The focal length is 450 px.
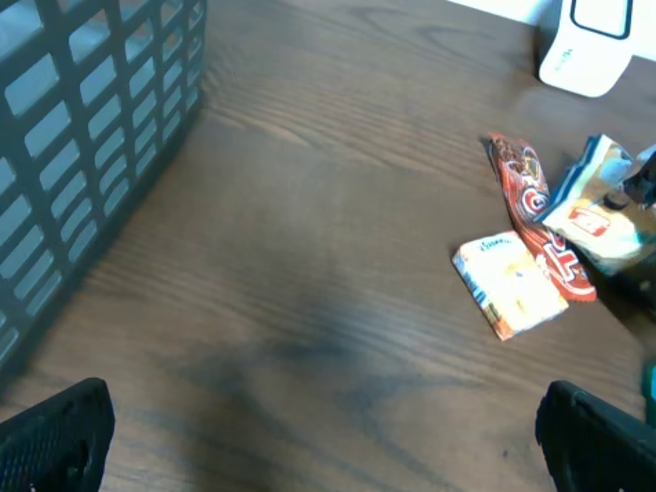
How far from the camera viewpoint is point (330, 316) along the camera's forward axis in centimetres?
31.8

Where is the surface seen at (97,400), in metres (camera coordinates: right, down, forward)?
(-0.048, 0.032, 0.092)

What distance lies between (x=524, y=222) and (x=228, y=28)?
355 millimetres

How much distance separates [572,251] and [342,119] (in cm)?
23.3

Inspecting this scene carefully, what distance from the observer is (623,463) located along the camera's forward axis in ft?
0.234

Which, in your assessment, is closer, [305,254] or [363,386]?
[363,386]

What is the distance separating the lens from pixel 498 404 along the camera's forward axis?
1.012ft

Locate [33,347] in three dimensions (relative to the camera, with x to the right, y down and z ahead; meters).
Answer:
(-0.178, 0.062, 0.265)

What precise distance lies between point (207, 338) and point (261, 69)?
0.280m

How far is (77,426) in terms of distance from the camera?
0.085 m

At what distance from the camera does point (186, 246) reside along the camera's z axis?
32.5 cm

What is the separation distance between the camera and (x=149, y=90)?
0.259 m

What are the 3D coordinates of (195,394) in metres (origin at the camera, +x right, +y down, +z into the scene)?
(-0.082, 0.091, 0.273)

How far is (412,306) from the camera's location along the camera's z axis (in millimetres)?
335

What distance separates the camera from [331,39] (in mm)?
492

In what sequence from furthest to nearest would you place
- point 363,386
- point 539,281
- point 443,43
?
point 443,43 → point 539,281 → point 363,386

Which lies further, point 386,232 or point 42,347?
point 386,232

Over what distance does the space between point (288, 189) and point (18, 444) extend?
0.312 m

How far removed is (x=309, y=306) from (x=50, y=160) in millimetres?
184

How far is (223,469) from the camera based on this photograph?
0.837 ft

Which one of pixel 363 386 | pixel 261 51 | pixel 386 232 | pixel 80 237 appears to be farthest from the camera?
pixel 261 51

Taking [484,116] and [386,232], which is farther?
[484,116]

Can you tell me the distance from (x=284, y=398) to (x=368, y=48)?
1.269 ft
